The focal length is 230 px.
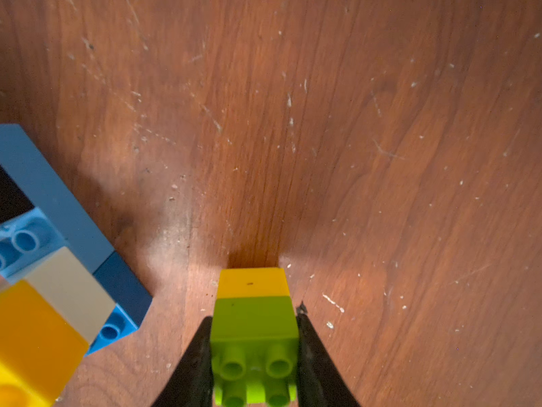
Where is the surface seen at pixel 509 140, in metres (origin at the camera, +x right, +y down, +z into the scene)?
(0.118, -0.029, 0.117)

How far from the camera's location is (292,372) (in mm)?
68

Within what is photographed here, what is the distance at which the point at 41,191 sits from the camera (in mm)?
86

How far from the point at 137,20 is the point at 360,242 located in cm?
13.5

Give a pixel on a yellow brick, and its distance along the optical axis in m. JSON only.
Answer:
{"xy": [253, 283], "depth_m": 0.101}

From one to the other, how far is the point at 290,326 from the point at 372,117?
0.294ft

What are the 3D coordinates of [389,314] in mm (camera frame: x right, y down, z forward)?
(72, 63, 143)

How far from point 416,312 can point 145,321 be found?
0.526 feet

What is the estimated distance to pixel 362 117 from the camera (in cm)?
10.5

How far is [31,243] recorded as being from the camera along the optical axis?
0.267 feet

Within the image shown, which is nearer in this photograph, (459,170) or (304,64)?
(304,64)

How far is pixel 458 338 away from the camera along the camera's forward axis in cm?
15.6

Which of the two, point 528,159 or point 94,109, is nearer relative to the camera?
point 94,109

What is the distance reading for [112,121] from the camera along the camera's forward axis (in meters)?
0.092

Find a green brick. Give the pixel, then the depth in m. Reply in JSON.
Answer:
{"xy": [254, 329], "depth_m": 0.077}

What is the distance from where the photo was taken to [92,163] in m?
0.096

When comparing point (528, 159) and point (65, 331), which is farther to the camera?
point (528, 159)

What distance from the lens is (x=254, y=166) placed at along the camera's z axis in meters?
0.105

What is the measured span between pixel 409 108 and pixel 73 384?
230 mm
